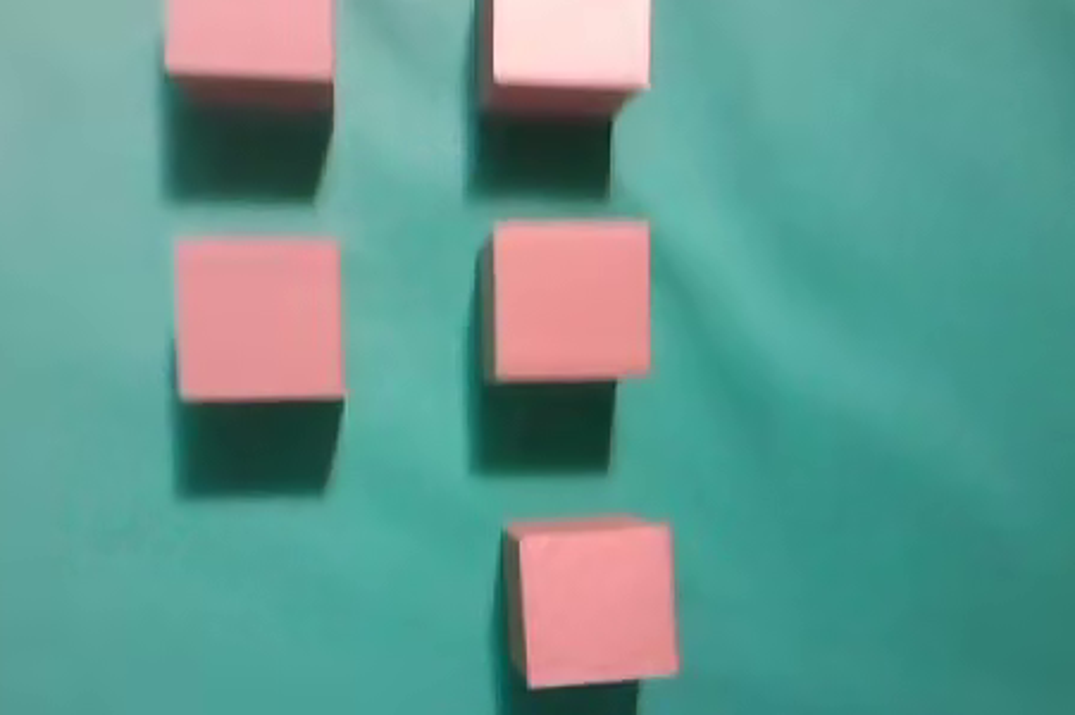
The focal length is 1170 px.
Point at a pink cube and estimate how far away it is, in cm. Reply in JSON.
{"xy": [589, 587], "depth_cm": 22.4}
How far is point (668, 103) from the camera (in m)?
0.250
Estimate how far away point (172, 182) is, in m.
0.239
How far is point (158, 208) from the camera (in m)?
0.239
